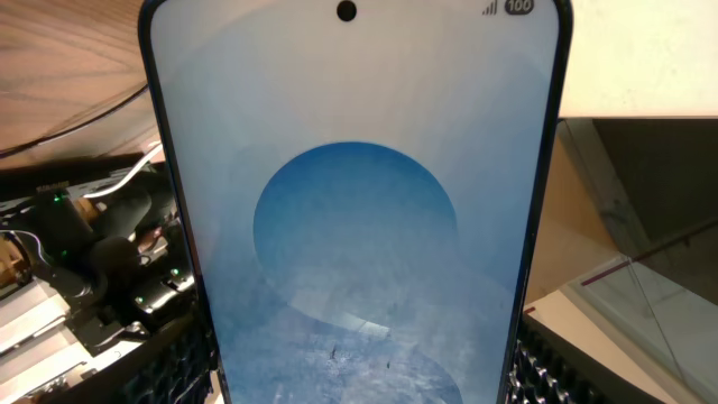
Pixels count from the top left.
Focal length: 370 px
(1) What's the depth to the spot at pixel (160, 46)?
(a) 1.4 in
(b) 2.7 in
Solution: b
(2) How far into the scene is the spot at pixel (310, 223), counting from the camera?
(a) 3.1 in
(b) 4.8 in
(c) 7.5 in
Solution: a
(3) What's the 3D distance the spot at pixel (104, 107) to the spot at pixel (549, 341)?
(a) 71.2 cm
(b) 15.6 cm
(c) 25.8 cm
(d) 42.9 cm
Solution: d
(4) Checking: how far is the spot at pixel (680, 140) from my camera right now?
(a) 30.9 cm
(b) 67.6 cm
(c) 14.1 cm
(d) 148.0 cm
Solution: b
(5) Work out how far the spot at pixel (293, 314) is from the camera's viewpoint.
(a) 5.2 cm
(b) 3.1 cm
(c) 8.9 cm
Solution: c
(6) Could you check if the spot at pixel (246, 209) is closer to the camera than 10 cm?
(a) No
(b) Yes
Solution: b
